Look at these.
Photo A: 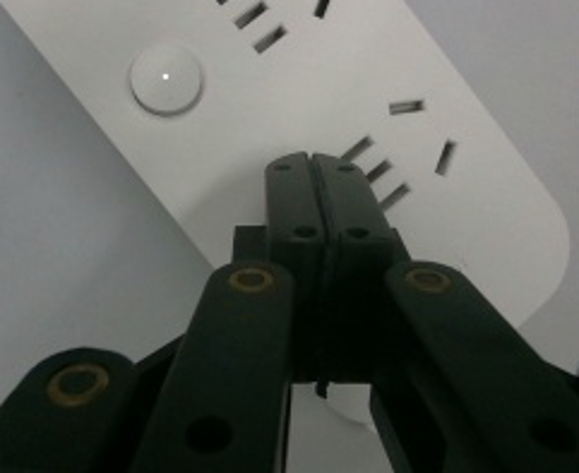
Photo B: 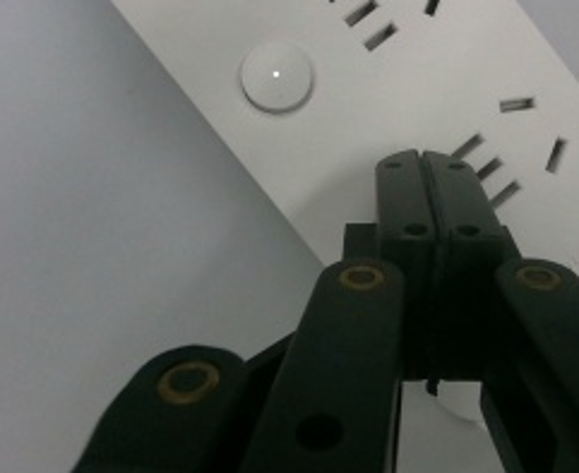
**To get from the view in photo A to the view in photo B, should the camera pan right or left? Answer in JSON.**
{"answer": "left"}

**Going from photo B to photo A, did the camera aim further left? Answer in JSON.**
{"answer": "no"}

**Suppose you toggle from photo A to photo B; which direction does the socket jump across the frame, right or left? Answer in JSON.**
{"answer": "right"}

